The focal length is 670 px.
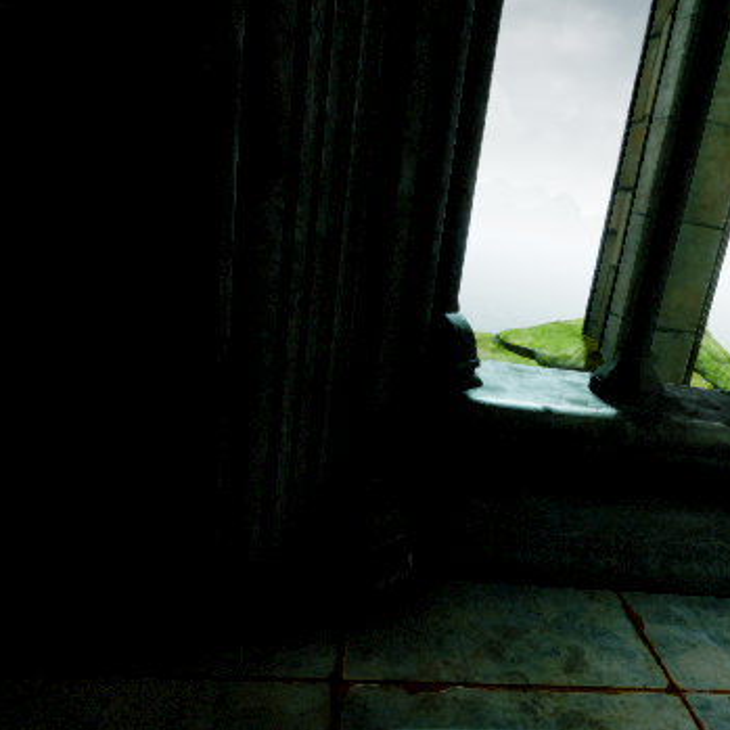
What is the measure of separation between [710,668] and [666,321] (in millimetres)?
4835

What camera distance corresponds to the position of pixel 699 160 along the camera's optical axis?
593cm

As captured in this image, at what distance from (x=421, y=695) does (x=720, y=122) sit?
5.95 meters

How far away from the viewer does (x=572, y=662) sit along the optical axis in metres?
2.06

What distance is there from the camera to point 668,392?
112 inches

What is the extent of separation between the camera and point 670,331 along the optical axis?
6311 millimetres

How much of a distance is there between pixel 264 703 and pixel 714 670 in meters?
1.49

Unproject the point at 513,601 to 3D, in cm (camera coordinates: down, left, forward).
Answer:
(90, -57, 239)

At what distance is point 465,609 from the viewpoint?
7.62 feet

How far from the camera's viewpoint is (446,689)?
1916 millimetres

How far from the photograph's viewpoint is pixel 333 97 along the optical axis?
6.20 feet

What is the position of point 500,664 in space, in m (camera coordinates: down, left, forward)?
(0.97, -0.45, 2.04)

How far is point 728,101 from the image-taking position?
228 inches

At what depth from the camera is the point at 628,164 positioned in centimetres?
734

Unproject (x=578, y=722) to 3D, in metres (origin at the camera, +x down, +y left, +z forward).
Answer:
(1.05, -0.63, 1.80)
